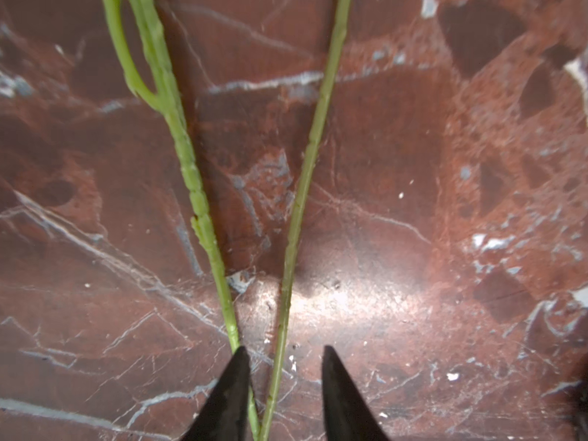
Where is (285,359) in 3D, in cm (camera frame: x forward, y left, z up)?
(12.3, 0.4, -6.5)

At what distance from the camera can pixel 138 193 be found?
9.5 cm

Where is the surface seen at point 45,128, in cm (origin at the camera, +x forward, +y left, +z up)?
(8.6, 9.1, 3.2)

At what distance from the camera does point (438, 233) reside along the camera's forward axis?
11.1 cm

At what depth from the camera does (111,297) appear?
0.350ft

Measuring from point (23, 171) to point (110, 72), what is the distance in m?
0.05

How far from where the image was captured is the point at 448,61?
0.09 m

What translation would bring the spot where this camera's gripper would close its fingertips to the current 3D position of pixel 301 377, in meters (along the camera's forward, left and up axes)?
(0.033, -0.008, -0.025)

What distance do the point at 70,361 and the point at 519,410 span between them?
0.24 metres

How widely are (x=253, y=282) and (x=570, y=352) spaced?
17.1 cm

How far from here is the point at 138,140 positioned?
0.09 m

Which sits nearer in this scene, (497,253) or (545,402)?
(497,253)

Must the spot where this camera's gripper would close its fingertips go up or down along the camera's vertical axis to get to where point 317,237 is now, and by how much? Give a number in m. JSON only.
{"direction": "up", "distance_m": 0.044}

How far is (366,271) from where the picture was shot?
11.3 centimetres

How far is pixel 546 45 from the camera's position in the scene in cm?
9.3

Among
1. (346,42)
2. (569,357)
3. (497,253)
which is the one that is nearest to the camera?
(346,42)

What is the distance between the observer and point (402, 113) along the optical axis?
0.314 ft

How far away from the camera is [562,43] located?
9.4cm

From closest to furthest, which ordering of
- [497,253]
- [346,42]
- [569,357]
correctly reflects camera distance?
[346,42] < [497,253] < [569,357]

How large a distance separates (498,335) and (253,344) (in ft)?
0.41

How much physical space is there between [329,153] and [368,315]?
0.07 meters

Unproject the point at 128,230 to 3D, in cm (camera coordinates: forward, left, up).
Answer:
(9.9, 6.8, -0.4)

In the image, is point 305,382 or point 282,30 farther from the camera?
point 305,382

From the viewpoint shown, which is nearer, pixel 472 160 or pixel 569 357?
pixel 472 160

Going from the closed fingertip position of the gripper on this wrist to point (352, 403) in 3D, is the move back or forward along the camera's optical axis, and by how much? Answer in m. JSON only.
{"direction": "back", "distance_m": 0.028}

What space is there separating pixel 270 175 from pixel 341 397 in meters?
0.07

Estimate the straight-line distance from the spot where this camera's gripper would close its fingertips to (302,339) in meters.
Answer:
0.03
